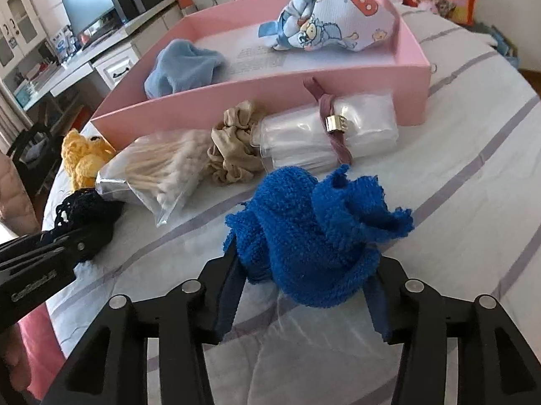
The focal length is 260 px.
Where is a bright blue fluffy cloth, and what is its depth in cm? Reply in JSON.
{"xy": [309, 236], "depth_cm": 8.7}
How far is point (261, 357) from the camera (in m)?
0.101
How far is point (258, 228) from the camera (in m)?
0.098
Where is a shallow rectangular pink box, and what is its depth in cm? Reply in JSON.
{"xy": [263, 64], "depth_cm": 25.9}
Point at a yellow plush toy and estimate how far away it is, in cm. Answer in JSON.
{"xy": [84, 157], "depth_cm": 17.2}
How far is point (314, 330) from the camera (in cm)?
10.6
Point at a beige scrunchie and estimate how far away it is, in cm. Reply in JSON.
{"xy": [235, 161], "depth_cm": 15.5}
